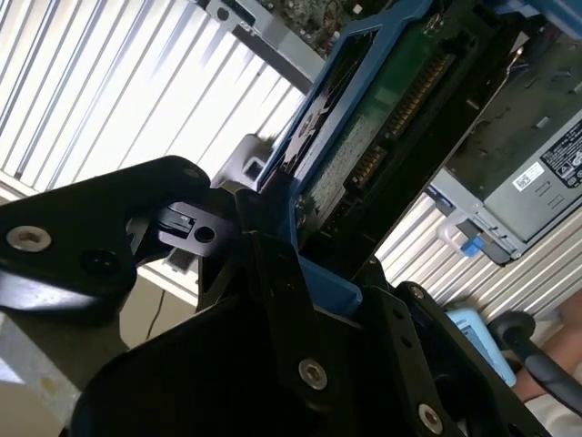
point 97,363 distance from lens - 6.2 centimeters
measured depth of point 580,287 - 56.5 centimeters
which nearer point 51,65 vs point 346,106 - Point 346,106
